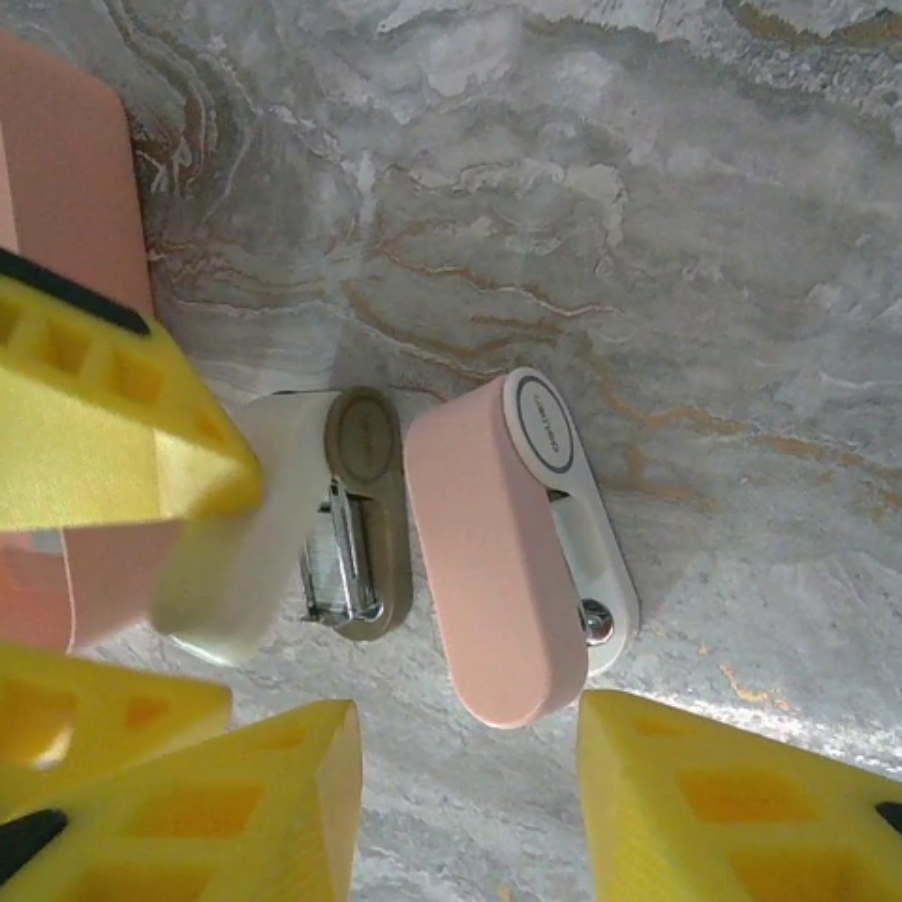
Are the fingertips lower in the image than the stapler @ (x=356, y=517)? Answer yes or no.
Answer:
Yes.
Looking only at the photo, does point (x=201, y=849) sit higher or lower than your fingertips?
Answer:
In the photo, point (x=201, y=849) appears lower than the fingertips.
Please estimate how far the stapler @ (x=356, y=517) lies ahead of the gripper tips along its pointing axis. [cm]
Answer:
That'd be 8 cm.
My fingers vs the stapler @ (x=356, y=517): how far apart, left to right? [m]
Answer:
0.03 m to the left or so.
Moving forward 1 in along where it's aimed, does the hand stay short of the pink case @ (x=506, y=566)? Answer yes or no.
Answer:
yes
